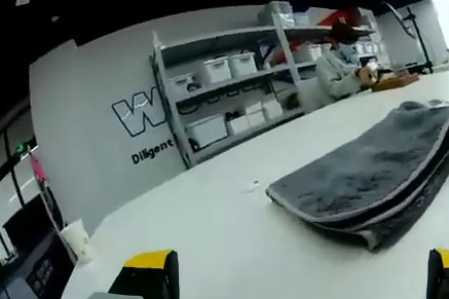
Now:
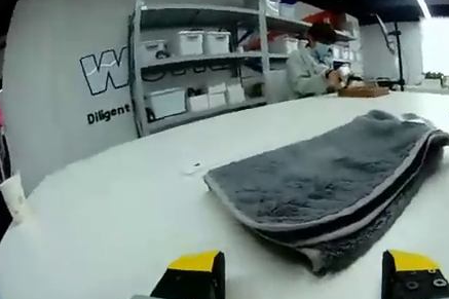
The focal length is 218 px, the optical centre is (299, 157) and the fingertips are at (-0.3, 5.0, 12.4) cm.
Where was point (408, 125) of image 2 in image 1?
[435, 111]
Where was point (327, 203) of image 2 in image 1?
[373, 193]
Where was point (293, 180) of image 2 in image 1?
[341, 179]
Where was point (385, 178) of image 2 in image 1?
[419, 163]
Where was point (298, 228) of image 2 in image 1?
[352, 216]
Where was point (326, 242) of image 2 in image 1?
[376, 223]
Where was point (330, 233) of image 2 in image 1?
[379, 216]
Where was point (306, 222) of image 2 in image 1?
[358, 209]
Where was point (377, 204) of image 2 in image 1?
[415, 187]
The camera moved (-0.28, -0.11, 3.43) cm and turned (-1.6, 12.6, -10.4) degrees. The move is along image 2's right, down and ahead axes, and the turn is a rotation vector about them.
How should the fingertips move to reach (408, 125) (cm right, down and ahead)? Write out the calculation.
Match in image 1: (435, 111)
Lens distortion: too large to triangulate
Depth ≈ 25.6 cm
Right of the camera ≈ 14.2 cm
Down from the camera ≈ -4.1 cm
From the fingertips = (right, down, depth) − fingertips = (14.2, -4.1, 25.6) − (-0.3, 5.0, 12.4) = (14.5, -9.1, 13.2) cm
Between the fingers? no
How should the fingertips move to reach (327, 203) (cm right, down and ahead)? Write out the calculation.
Match in image 1: (373, 193)
Lens distortion: too large to triangulate
Depth ≈ 15.8 cm
Right of the camera = (x − centre x) × depth / focal length = (327 − 299) × 15.8 / 218 = 2.0 cm
Down from the camera = (y − centre y) × depth / focal length = (203 − 157) × 15.8 / 218 = 3.3 cm
From the fingertips = (right, down, depth) − fingertips = (2.0, 3.3, 15.8) − (-0.3, 5.0, 12.4) = (2.3, -1.7, 3.4) cm
Between the fingers? no
